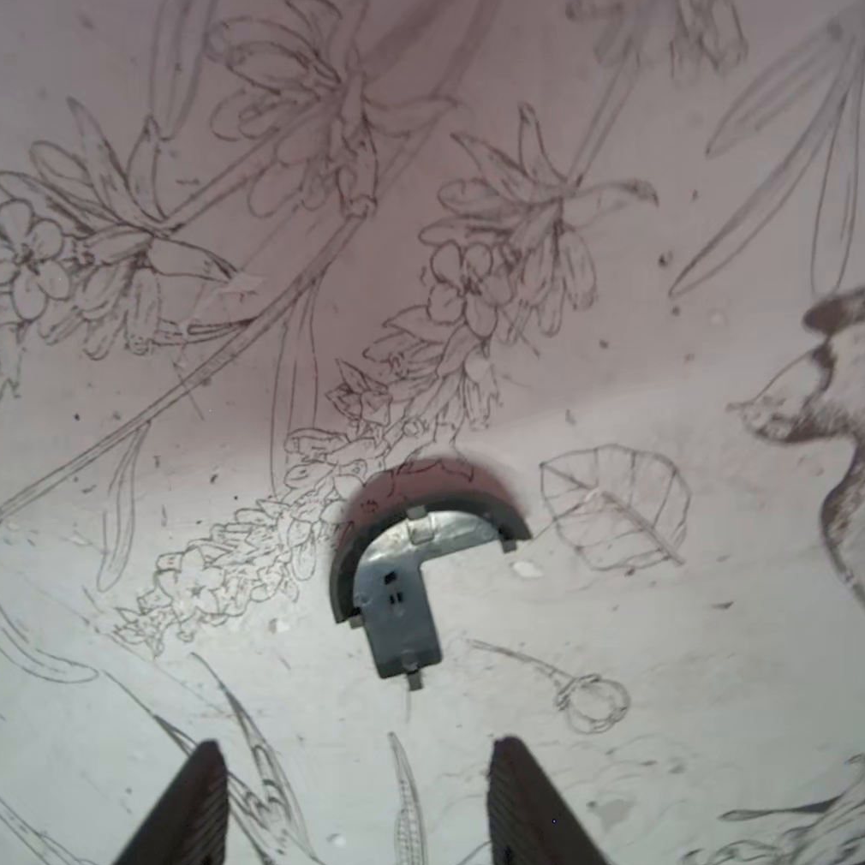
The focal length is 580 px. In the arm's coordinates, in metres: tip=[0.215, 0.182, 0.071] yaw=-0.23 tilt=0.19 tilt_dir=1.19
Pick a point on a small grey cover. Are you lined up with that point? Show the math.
Small grey cover: pixel (418, 565)
Where the gripper would land: (357, 581)
Gap right in the image: about 0.017 m
Gap up in the image: about 0.004 m
Image right, in the arm's axes = (cos(yaw), sin(yaw)) = (cos(-0.23), sin(-0.23)) = (0.974, -0.228)
Image up, in the arm's axes = (-sin(yaw), cos(yaw)) = (0.228, 0.974)
Move = gap right * image right + gap up * image up = 0.017 * (0.974, -0.228) + 0.004 * (0.228, 0.974) = (0.017, 0.000) m
Goal = tip + move = (0.215, 0.182) + (0.017, 0.000) = (0.232, 0.182) m
Distance to move = sqrt(0.017^2 + 0.000^2) = 0.017 m
Lined up (within 0.02 m)? 0.017 < 0.02, so yes
